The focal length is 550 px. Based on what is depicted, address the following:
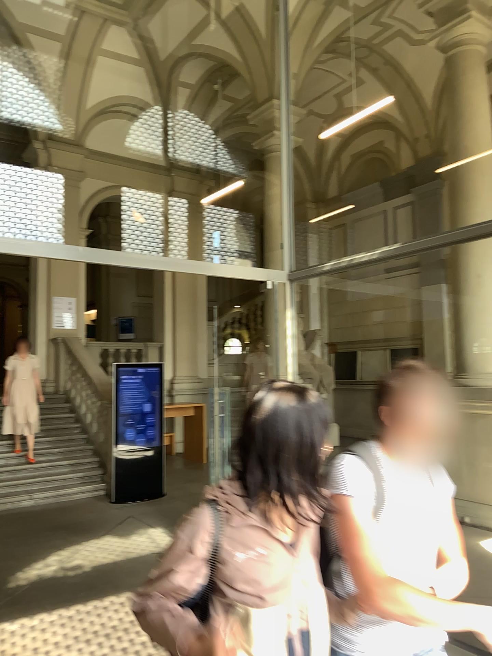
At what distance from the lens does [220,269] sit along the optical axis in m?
3.61

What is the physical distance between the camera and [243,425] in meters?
1.36

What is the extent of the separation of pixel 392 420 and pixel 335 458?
0.22m

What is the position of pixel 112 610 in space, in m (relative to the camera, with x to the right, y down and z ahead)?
(-0.93, 2.03, 3.84)

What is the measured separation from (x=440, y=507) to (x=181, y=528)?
0.81 metres

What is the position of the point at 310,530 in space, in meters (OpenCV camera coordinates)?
(0.16, 0.52, 1.35)

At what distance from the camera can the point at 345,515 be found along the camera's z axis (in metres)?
1.37

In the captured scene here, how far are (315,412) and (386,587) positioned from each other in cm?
48

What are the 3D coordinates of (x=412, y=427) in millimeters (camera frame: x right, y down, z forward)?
(474, 303, 1547)

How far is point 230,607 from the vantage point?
4.29ft

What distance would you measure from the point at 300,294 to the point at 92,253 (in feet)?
4.76

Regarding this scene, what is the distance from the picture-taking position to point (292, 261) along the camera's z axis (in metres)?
3.80

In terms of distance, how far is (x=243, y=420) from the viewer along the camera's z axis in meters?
1.36

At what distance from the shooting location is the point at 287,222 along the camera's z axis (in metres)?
3.82

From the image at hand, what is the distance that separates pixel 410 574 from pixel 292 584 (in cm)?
43

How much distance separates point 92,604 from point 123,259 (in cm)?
257

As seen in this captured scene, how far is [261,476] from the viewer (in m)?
1.30

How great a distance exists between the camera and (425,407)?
1532 millimetres
